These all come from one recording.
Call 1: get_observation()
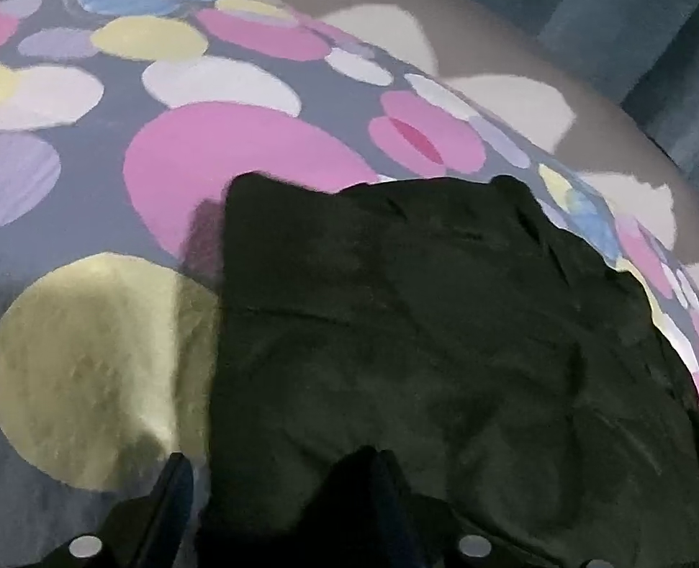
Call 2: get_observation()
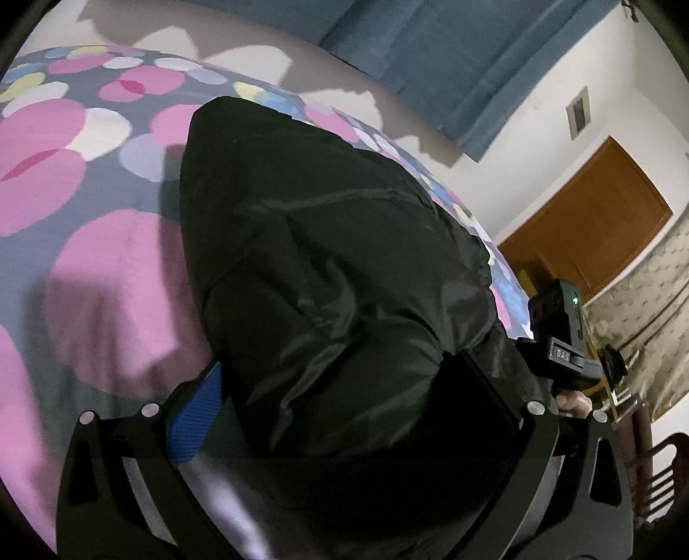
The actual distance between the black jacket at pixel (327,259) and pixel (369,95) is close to 0.853 m.
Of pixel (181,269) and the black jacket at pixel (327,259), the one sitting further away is pixel (181,269).
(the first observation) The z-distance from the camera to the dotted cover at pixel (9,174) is 0.167 m.
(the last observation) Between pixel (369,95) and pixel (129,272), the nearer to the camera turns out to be pixel (129,272).
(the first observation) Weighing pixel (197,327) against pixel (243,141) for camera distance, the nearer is pixel (197,327).
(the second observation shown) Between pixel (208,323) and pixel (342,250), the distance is 0.073 m.
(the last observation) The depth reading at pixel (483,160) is 1.171 m.
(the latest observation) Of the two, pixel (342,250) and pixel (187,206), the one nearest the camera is pixel (342,250).
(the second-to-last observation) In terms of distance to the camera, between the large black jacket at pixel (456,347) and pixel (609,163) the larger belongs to pixel (609,163).
